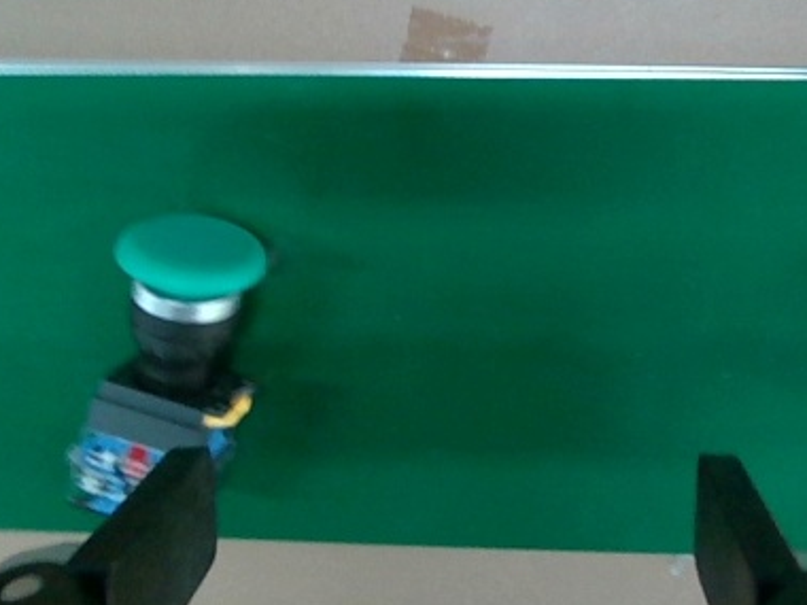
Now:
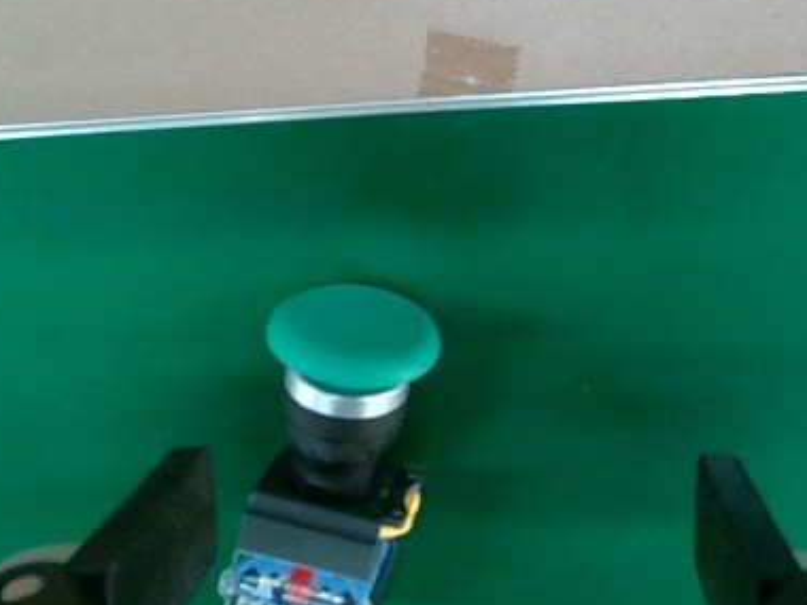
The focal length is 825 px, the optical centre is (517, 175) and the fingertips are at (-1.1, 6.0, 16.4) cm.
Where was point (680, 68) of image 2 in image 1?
[631, 55]
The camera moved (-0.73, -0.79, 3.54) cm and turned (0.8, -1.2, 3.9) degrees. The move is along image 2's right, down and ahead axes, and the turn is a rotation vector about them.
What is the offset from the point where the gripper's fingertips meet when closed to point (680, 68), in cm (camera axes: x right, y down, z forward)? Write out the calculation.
Match in image 1: (631, 55)
Lens distortion: small
Without the rotation = (631, 55) rotated by (-0.8, 1.2, -3.9) degrees = (640, 58)
Disparity in x = 640 - 680 = -40 px
Pixels from centre = 640 - 517 = 123 px
Depth = (focal length * move right - pixels from centre * move ahead) / disparity = (825 * (-0.73) - 123 * 3.54) / (-40) = (-602.25 - 435.42) / (-40) = -1037.67 / (-40) = 25.9 cm
Right of the camera = (x - centre x) * depth / focal length = (680 - 517) * 25.9 / 825 = 5.1 cm
Down from the camera = (y - centre y) * depth / focal length = (68 - 175) * 25.9 / 825 = -3.4 cm
From the fingertips = (right, down, depth) - fingertips = (5.1, -3.4, 25.9) - (-1.1, 6.0, 16.4) = (6.2, -9.4, 9.5) cm
Between the fingers? no
